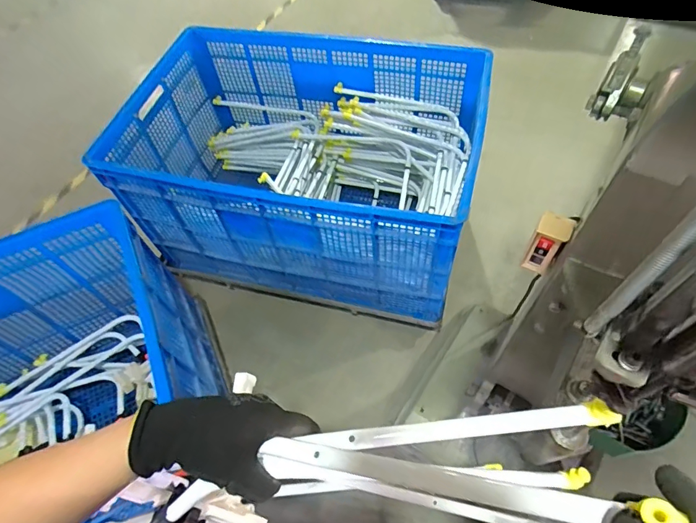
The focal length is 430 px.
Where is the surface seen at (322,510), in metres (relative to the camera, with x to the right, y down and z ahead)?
(-0.072, 0.693, 1.201)

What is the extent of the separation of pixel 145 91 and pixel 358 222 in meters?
0.794

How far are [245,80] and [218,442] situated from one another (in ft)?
4.992

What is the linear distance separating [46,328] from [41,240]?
403mm

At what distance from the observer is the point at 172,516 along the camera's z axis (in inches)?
17.68

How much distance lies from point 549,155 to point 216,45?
4.738ft

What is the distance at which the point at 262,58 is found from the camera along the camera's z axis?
4.978 ft

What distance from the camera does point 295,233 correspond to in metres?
1.189

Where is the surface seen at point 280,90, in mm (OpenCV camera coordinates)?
(-254, -644, 1627)

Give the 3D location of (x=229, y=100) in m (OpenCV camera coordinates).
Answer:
(-0.462, -0.626, 1.680)

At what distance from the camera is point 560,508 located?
258 mm

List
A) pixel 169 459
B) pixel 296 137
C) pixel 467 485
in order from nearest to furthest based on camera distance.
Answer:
pixel 467 485, pixel 169 459, pixel 296 137

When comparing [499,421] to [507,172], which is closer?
[499,421]

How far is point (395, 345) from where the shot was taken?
1.513m

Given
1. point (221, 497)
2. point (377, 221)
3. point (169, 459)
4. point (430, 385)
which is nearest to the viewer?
point (169, 459)

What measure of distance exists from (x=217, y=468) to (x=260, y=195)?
843 mm

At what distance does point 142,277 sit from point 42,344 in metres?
0.712

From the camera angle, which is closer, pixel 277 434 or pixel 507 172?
pixel 277 434

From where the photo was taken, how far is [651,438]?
55.1cm

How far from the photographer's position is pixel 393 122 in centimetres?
152.0

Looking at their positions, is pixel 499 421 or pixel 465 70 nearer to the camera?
pixel 499 421

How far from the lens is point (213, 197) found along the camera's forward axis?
3.783 feet

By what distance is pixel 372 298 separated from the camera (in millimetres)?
1452
